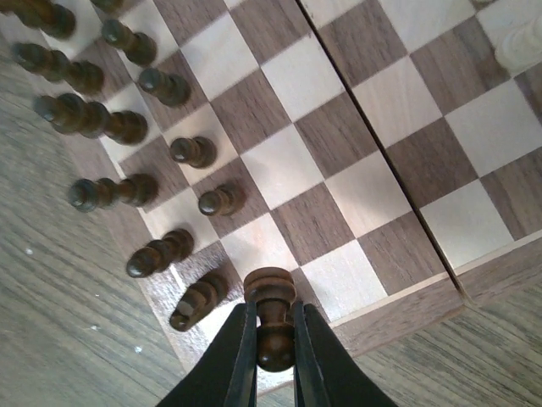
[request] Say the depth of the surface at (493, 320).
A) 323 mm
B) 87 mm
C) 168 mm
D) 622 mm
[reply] C
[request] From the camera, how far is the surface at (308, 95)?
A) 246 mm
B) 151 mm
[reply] B
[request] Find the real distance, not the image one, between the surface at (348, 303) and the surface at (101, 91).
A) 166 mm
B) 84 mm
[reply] A
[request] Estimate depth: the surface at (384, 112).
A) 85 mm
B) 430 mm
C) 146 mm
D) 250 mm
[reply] C
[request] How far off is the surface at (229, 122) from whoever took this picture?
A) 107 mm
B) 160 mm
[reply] B
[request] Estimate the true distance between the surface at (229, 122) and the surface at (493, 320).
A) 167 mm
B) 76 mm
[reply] A
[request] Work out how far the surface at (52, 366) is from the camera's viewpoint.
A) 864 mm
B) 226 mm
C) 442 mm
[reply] B
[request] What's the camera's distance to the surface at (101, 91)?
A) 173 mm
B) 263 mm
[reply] A
